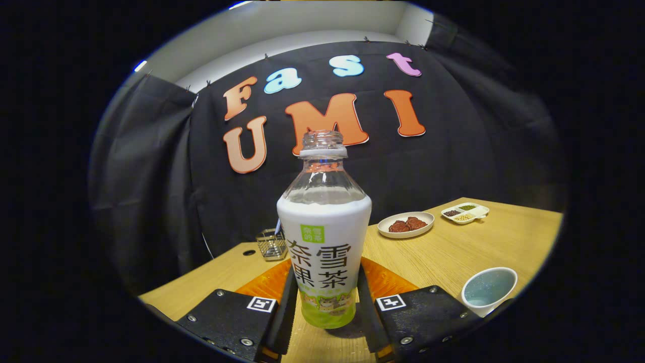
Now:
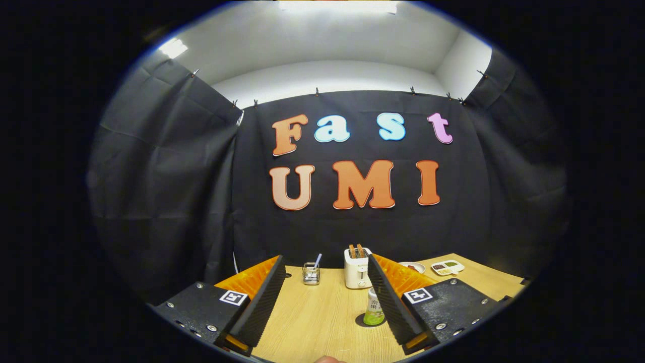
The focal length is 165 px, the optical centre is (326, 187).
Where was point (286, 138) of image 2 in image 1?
[237, 101]
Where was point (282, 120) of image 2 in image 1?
[233, 87]
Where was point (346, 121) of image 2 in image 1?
[297, 70]
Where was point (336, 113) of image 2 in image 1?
[285, 67]
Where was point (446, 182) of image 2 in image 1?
[427, 111]
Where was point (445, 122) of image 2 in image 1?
[408, 59]
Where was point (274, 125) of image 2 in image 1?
[225, 94]
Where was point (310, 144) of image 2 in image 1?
[260, 98]
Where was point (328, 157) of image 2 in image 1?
[280, 105]
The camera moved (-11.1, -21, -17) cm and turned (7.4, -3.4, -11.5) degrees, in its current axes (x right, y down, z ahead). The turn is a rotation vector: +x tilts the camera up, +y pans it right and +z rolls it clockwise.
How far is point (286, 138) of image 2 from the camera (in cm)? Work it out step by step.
Same point in image 1: (237, 101)
Lens distortion: too large to triangulate
Depth by eye ≈ 102.5 cm
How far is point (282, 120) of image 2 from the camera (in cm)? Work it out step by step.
Same point in image 1: (233, 87)
Lens distortion: too large to triangulate
Depth by eye ≈ 107.4 cm
